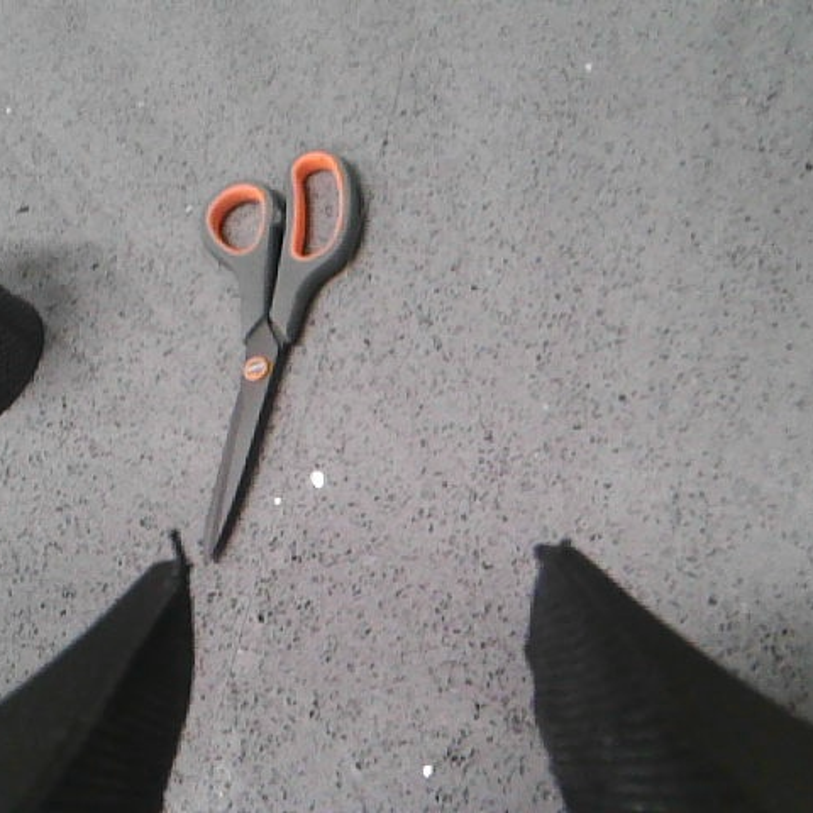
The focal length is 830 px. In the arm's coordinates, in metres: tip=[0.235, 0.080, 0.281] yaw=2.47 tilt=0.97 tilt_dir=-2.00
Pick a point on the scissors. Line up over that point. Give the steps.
Scissors: at (280, 271)
Where the gripper would land: (558, 772)
Gap right in the picture ≈ -0.086 m
Gap up in the picture ≈ 0.203 m
Picture right, in the arm's axes = (cos(yaw), sin(yaw)) = (cos(2.47), sin(2.47)) = (-0.783, 0.622)
Picture up, in the arm's axes = (-sin(yaw), cos(yaw)) = (-0.622, -0.783)
Move = gap right * picture right + gap up * picture up = -0.086 * (-0.783, 0.622) + 0.203 * (-0.622, -0.783) = (-0.059, -0.212) m
Target = tip + move = (0.235, 0.080) + (-0.059, -0.212) = (0.176, -0.132) m
Length of the move = sqrt((-0.059)^2 + (-0.212)^2) = 0.220 m
Lined up already (within 0.02 m)? 0.220 >= 0.02, so no
